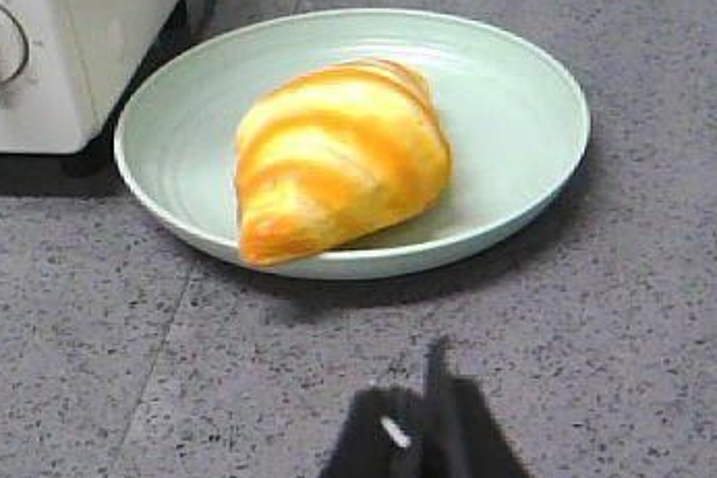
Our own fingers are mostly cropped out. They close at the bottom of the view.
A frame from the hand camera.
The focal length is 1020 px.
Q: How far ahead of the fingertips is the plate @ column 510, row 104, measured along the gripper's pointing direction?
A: approximately 34.7 centimeters
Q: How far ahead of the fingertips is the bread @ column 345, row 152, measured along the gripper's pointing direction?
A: approximately 23.7 centimeters
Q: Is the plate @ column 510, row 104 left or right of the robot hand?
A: right
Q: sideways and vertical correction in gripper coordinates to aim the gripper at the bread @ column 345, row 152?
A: 2.4 centimeters left; 4.2 centimeters down
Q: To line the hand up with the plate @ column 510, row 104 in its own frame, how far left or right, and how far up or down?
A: 4.4 centimeters right; 5.7 centimeters down
